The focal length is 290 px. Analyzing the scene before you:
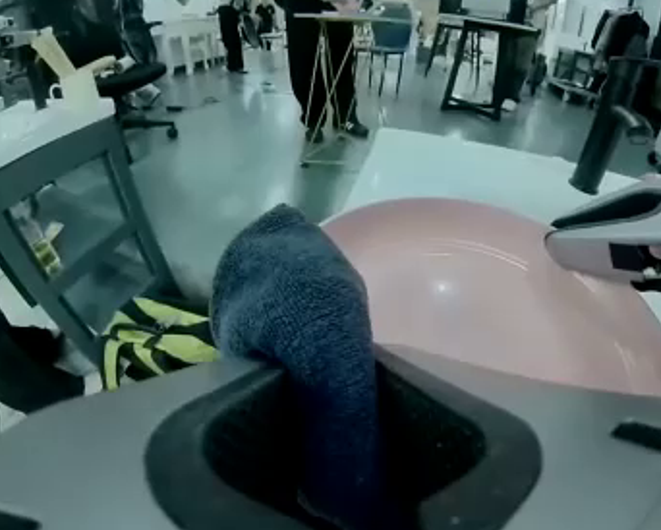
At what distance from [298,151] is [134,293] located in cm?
107.0

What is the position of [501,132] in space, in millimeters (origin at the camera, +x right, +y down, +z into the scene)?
(1355, -987, 1933)

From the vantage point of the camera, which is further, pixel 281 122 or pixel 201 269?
pixel 281 122

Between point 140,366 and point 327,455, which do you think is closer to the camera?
point 327,455

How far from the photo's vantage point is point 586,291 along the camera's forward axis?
18.1 centimetres

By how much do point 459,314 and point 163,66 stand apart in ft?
6.10

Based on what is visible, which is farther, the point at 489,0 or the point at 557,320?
the point at 489,0

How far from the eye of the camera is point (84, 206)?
0.85 m

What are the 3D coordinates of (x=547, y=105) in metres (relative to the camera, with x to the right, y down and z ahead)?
(2.558, -1.732, 2.586)

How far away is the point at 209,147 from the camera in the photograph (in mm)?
1541

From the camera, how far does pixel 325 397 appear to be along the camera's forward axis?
0.09 m

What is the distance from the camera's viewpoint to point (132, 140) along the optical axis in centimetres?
156.0

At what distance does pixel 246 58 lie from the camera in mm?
3283

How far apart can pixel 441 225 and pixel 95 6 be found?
2.29m

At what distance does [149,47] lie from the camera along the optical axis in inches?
51.39

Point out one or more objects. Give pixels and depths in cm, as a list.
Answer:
- cloth [298,312]: 9.8 cm

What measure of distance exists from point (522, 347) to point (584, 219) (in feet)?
0.35

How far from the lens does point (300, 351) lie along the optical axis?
9.4 centimetres
